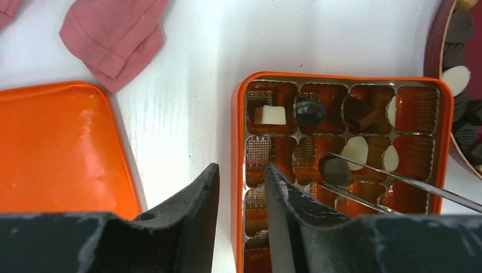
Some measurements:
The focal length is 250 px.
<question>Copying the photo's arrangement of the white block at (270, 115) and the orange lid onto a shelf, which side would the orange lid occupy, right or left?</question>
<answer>left</answer>
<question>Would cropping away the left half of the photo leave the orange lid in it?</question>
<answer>no</answer>
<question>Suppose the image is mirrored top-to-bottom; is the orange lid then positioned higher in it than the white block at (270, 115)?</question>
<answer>yes</answer>
